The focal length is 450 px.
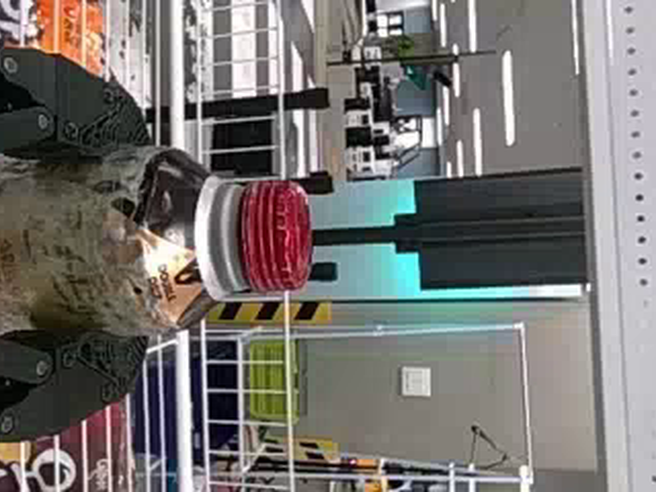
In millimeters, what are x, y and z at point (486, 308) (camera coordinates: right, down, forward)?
(682, 270, 1946)

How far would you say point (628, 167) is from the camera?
0.343 metres

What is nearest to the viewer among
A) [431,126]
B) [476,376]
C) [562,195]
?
[562,195]

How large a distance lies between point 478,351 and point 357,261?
636 millimetres

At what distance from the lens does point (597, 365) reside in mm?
347

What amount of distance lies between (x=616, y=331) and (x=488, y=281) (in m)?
0.978

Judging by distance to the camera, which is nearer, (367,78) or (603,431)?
(603,431)

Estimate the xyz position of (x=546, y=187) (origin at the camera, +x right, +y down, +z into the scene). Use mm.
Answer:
(603, -162, 1252)

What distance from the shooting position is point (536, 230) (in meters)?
1.213

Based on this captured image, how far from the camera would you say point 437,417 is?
1.890 meters

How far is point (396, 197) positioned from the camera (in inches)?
80.32

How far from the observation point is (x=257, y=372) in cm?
173.9

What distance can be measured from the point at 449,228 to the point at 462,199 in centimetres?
12.8

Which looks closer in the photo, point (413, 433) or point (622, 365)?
point (622, 365)

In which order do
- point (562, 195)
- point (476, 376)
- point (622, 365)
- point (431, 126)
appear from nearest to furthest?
point (622, 365) → point (562, 195) → point (476, 376) → point (431, 126)

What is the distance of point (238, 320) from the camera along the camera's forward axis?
207.9 cm

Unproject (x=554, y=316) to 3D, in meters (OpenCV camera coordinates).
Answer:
(0.952, 0.298, 1.908)

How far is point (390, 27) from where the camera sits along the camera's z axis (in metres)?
10.197

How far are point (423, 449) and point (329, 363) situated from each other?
1.737 feet

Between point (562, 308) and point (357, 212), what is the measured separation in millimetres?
961

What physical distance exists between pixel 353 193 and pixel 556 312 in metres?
1.008

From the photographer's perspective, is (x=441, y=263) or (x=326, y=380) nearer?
(x=441, y=263)

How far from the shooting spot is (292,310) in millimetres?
2027
